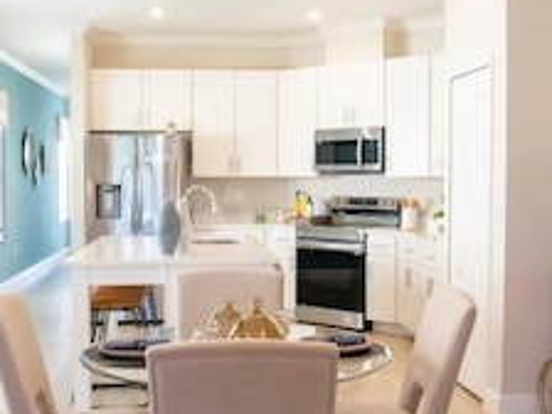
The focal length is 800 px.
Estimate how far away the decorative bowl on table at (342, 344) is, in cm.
280.3
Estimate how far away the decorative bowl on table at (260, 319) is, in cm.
263.2
